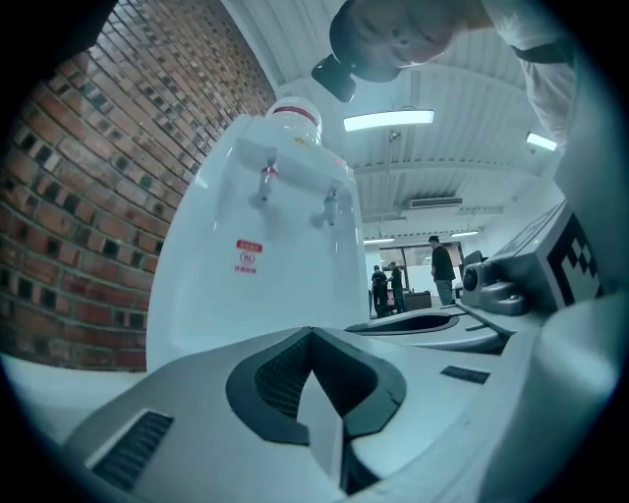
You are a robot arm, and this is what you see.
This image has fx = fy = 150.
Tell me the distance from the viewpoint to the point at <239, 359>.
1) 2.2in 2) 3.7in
1) 2.2in

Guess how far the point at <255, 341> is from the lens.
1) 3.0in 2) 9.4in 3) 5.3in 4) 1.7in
1) 3.0in

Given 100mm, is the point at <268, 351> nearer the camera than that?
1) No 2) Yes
2) Yes

